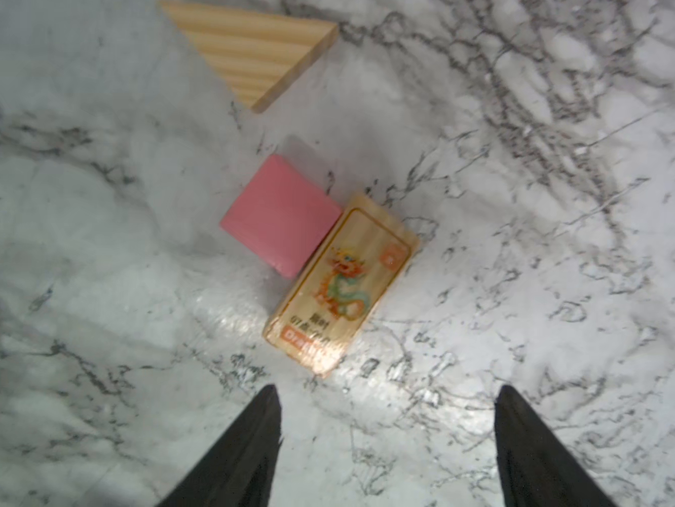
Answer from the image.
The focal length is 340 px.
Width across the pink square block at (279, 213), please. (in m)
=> ~0.031 m
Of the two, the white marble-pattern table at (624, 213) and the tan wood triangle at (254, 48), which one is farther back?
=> The white marble-pattern table
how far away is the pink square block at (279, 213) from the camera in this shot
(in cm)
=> ~11.6 cm
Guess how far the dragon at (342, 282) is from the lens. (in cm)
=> ~12.1 cm
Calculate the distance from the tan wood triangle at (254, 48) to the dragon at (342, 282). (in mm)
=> ~78 mm
